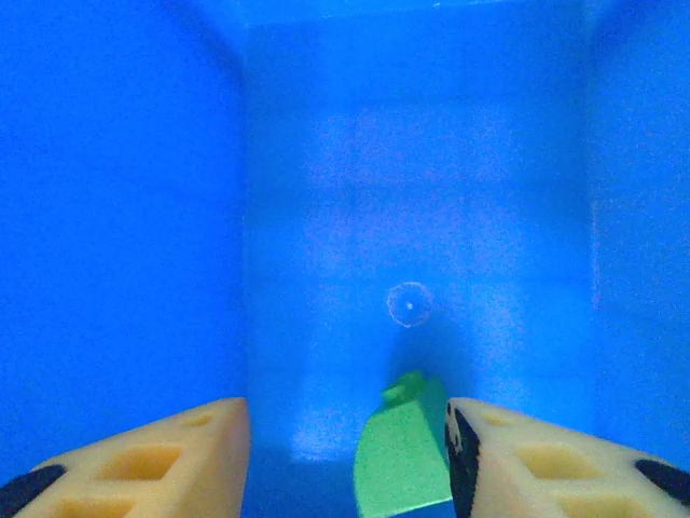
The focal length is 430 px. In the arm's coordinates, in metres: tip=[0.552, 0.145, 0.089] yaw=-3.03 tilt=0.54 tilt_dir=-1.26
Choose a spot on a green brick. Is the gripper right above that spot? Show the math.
Green brick: pixel (405, 458)
Where the gripper would land: (366, 367)
Error right in the picture ~ 0.013 m
Error up in the picture ~ -0.020 m
Picture right, in the arm's axes = (cos(yaw), sin(yaw)) = (cos(-3.03), sin(-3.03)) = (-0.994, -0.111)
Picture up, in the arm's axes = (-sin(yaw), cos(yaw)) = (0.111, -0.994)
Move = error right * picture right + error up * picture up = 0.013 * (-0.994, -0.111) + (-0.020) * (0.111, -0.994) = (-0.015, 0.018) m
New position = tip + move = (0.552, 0.145) + (-0.015, 0.018) = (0.537, 0.163) m
Distance to move = sqrt((-0.015)**2 + 0.018**2) = 0.023 m
Lined up (within 0.02 m)? 0.023 >= 0.02, so no
